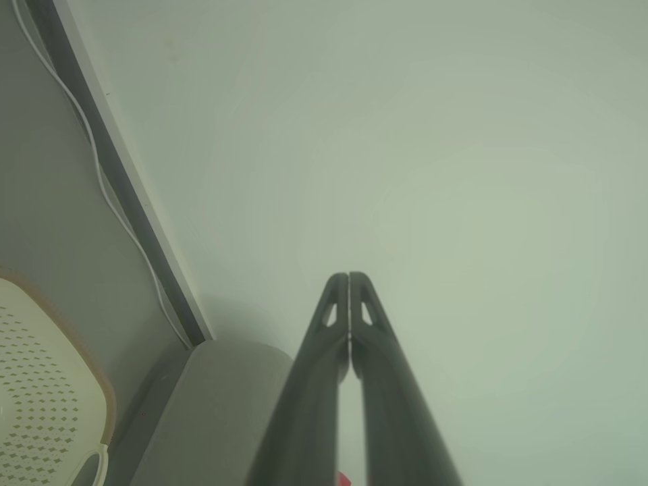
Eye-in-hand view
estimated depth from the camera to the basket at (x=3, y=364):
42.5 centimeters.
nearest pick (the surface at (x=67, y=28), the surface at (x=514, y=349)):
The surface at (x=67, y=28).
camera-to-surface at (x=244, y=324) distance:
88.1 centimeters.
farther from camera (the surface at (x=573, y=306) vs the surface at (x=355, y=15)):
The surface at (x=573, y=306).
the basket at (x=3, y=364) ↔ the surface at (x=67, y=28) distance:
51.6 centimeters.
